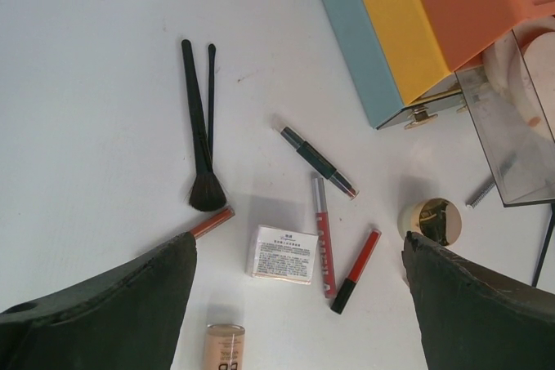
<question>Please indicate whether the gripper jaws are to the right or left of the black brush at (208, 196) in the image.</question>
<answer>right</answer>
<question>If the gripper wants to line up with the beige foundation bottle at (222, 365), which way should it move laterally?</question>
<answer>left</answer>
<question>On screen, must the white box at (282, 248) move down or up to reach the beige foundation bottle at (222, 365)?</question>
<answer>down</answer>
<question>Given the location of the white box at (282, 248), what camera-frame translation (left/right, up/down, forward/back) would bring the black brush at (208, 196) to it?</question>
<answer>right by 7.7 centimetres, down by 4.9 centimetres and back by 2.9 centimetres</answer>
